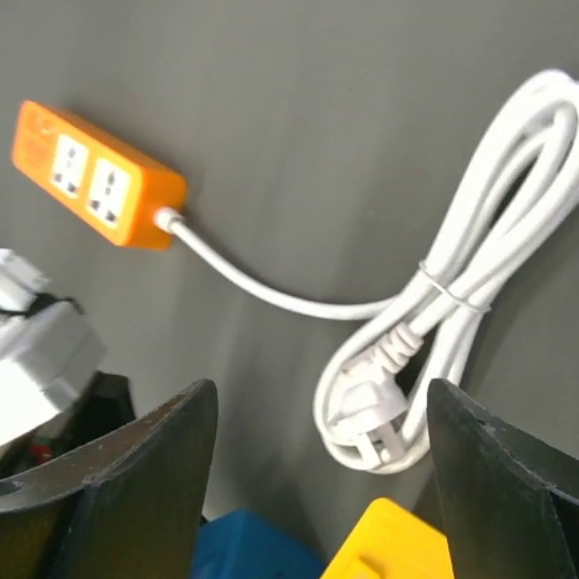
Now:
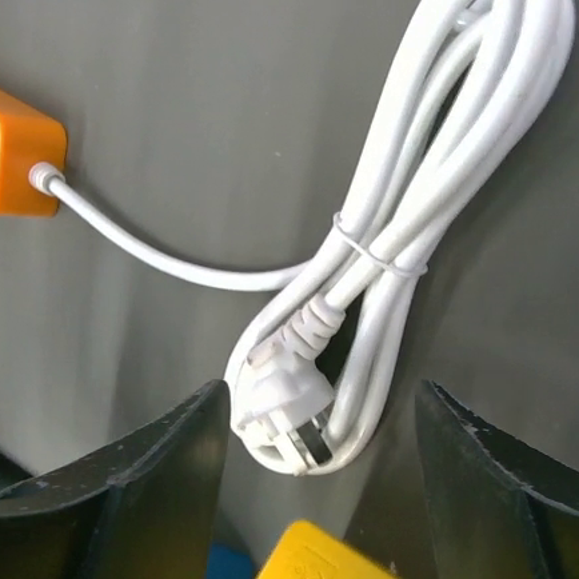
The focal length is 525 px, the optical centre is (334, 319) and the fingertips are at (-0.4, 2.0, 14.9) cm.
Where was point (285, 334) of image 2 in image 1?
[375, 352]
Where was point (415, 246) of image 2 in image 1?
[485, 289]
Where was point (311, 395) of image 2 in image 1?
[391, 402]
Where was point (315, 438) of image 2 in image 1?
[392, 438]
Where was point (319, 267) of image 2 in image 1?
[406, 301]
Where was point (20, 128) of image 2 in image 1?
[156, 180]
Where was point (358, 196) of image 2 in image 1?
[442, 249]
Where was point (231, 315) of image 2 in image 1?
[327, 338]
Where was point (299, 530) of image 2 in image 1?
[380, 505]
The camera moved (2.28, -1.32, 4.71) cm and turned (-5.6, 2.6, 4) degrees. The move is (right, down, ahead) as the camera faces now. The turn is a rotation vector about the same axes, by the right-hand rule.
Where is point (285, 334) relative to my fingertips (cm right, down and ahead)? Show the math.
Same point in image 1: (375, 352)
Lens distortion: small
Corrected for the turn = (375, 352) rotated by (5.6, -2.6, -4) degrees = (351, 299)
Shift in x = 351 - 285 = 66 px
Pixels from centre = 351 - 334 = 17 px
Depth = (focal length · move right - pixels from centre · move ahead) / shift = (525 · 2.28 - 17 · 4.71) / 66 = (1197 - 80.07) / 66 = 1116.93 / 66 = 16.9 cm
Right of the camera = (x - centre x) · depth / focal length = (285 - 334) · 16.9 / 525 = -1.6 cm
Down from the camera = (y - centre y) · depth / focal length = (334 - 319) · 16.9 / 525 = 0.5 cm
Offset = (right, down, depth) - fingertips = (-1.6, 0.5, 16.9) - (-0.4, 2.0, 14.9) = (-1.2, -1.5, 2.0) cm
Would closing now pinch that exact spot? no
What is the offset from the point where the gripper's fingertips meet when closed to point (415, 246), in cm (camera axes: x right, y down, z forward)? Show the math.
Same point in image 1: (485, 289)
Lens distortion: small
Corrected for the turn = (485, 289) rotated by (5.6, -2.6, -4) degrees = (457, 228)
Shift in x = 457 - 415 = 42 px
Pixels from centre = 457 - 334 = 123 px
Depth = (focal length · move right - pixels from centre · move ahead) / shift = (525 · 2.28 - 123 · 4.71) / 42 = (1197 - 579.33) / 42 = 617.67 / 42 = 14.7 cm
Right of the camera = (x - centre x) · depth / focal length = (415 - 334) · 14.7 / 525 = 2.3 cm
Down from the camera = (y - centre y) · depth / focal length = (246 - 319) · 14.7 / 525 = -2.0 cm
Offset = (right, down, depth) - fingertips = (2.3, -2.0, 14.7) - (-0.4, 2.0, 14.9) = (2.7, -4.0, -0.2) cm
Would closing now pinch that exact spot? no
